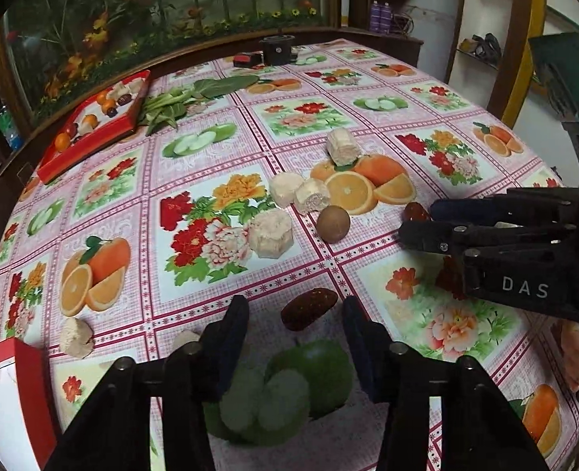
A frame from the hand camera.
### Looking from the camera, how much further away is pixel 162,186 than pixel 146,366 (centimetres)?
approx. 12.8 cm

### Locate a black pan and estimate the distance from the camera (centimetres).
black pan not visible

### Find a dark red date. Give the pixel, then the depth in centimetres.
309,313, 11.9 cm

